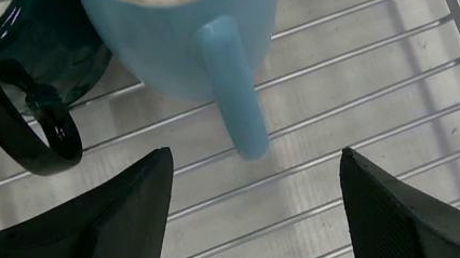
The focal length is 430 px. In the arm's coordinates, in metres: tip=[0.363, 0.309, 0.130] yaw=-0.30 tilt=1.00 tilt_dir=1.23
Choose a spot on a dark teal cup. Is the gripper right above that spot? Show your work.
Dark teal cup: pixel (24, 55)
Where the gripper would land: (250, 150)
Offset right in the image ≈ -0.084 m
Offset up in the image ≈ 0.035 m
Image right, in the arm's axes = (cos(yaw), sin(yaw)) = (cos(-0.30), sin(-0.30)) = (0.955, -0.296)
Image up, in the arm's axes = (-sin(yaw), cos(yaw)) = (0.296, 0.955)
Move = offset right × image right + offset up × image up = -0.084 × (0.955, -0.296) + 0.035 × (0.296, 0.955) = (-0.070, 0.058) m
New position = tip + move = (0.363, 0.309) + (-0.070, 0.058) = (0.293, 0.367) m
Length of the move = √((-0.070)² + 0.058²) = 0.091 m
Lined up (within 0.02 m)? 0.091 ≥ 0.02, so no
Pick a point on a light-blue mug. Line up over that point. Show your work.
Light-blue mug: pixel (185, 16)
Where the gripper would land: (250, 150)
Offset right in the image ≈ -0.022 m
Offset up in the image ≈ 0.039 m
Image right, in the arm's axes = (cos(yaw), sin(yaw)) = (cos(-0.30), sin(-0.30)) = (0.955, -0.296)
Image up, in the arm's axes = (-sin(yaw), cos(yaw)) = (0.296, 0.955)
Move = offset right × image right + offset up × image up = -0.022 × (0.955, -0.296) + 0.039 × (0.296, 0.955) = (-0.009, 0.044) m
New position = tip + move = (0.363, 0.309) + (-0.009, 0.044) = (0.354, 0.353) m
Length of the move = √((-0.009)² + 0.044²) = 0.045 m
Already lined up (within 0.02 m)? 0.045 ≥ 0.02, so no
